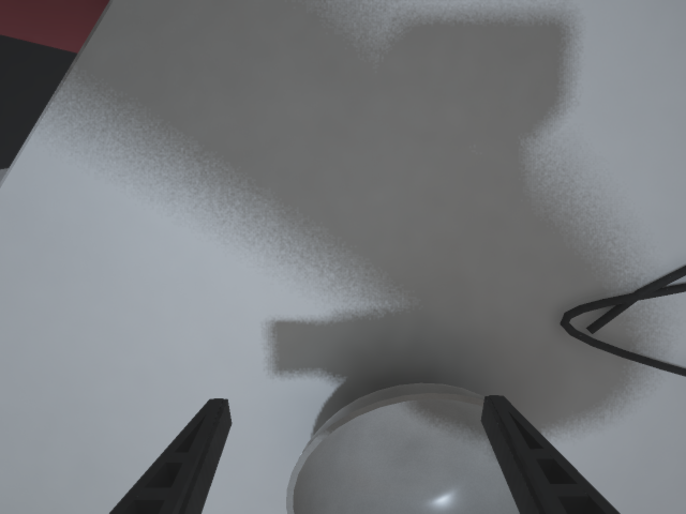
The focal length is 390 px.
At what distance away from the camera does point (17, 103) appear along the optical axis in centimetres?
60.4

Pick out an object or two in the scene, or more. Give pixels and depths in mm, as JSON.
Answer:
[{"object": "bowl", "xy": [402, 457], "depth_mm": 204}]

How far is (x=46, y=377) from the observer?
0.607 ft

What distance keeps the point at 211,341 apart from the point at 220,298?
2.3cm

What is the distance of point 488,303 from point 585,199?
6.0 centimetres

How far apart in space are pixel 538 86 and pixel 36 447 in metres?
0.287

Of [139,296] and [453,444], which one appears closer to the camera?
[139,296]

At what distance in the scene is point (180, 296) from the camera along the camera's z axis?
0.173 m

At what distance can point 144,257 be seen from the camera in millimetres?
166

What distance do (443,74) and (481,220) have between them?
6.0 centimetres

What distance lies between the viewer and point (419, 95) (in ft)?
0.483

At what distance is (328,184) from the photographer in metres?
0.158

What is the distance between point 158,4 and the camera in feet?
0.441

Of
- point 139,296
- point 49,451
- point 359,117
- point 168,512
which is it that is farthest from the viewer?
point 49,451

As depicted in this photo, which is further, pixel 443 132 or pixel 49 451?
pixel 49 451

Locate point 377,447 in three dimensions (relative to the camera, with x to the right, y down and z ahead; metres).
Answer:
(0.018, 0.099, 0.201)

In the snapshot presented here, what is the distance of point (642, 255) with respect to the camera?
173 mm

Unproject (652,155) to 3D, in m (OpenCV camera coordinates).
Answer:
(0.126, -0.041, 0.158)
